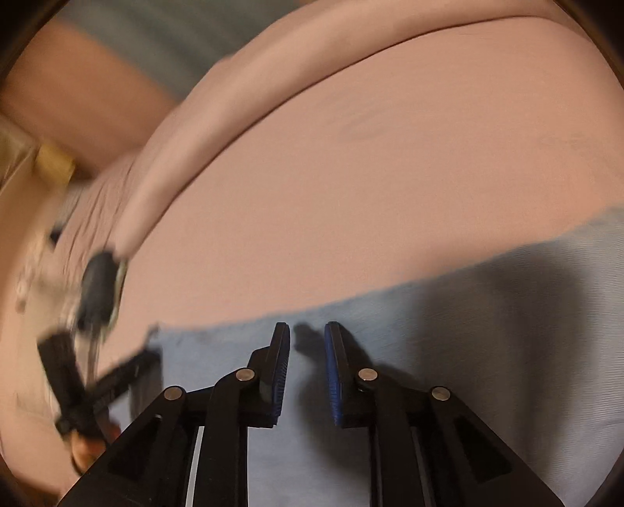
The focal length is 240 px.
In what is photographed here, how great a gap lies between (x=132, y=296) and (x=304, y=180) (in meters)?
0.437

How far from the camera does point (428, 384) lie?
0.086 m

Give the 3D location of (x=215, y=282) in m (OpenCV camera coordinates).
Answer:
(-0.087, 0.014, 0.209)

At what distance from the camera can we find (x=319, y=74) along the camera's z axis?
0.879 feet

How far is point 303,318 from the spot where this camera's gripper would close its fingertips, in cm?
1.2

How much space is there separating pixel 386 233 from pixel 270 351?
84 mm

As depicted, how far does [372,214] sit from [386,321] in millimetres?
63

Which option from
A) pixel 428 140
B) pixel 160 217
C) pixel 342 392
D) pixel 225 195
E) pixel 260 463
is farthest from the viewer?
pixel 160 217

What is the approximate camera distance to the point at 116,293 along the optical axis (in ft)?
1.524

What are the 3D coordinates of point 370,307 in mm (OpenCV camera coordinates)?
(29, 20, 116)

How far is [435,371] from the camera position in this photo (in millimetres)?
87

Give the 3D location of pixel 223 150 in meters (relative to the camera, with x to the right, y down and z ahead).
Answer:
(-0.153, -0.202, 0.368)

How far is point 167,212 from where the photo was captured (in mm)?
442

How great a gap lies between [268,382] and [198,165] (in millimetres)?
440

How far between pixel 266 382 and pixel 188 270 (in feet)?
0.742

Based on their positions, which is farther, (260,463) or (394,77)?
(394,77)

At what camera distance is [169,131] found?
680 millimetres

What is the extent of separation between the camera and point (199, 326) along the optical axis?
0.199 meters

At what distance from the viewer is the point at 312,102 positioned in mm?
252

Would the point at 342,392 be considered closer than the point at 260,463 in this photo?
Yes

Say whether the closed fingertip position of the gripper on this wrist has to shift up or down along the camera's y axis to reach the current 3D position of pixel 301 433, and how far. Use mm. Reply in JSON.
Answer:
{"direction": "down", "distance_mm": 53}

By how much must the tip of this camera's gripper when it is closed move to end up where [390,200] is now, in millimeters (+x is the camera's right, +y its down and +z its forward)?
(45, -75, 4)

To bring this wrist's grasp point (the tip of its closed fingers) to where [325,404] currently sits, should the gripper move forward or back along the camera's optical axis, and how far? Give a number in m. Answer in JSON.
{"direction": "back", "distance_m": 0.021}

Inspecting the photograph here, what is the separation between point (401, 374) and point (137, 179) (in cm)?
107.9

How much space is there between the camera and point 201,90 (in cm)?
62.3

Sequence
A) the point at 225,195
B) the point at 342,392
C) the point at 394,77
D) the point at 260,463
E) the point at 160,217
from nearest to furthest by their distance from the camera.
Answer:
1. the point at 342,392
2. the point at 260,463
3. the point at 394,77
4. the point at 225,195
5. the point at 160,217

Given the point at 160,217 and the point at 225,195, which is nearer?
the point at 225,195
